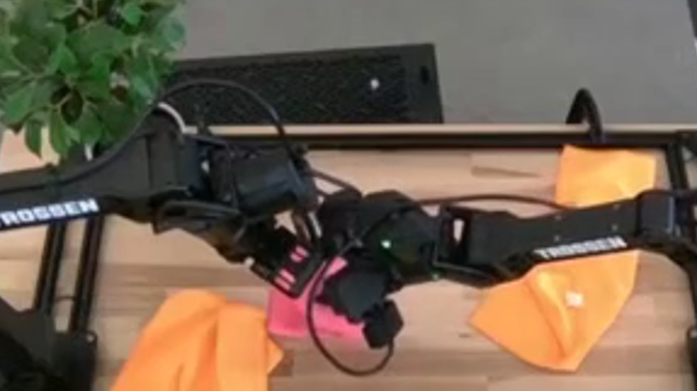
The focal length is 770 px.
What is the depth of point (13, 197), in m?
0.65
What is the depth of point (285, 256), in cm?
80.8
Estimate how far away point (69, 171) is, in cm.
66.1
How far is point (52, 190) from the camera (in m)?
0.65
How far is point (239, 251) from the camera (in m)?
0.80
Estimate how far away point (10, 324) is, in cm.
85.1
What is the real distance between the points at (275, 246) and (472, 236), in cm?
21.1
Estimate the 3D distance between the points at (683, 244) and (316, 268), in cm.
35.8
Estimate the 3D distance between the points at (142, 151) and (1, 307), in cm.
30.3
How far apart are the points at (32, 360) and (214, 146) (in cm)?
37.6
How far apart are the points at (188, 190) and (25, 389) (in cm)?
44.4
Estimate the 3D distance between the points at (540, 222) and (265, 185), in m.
0.28
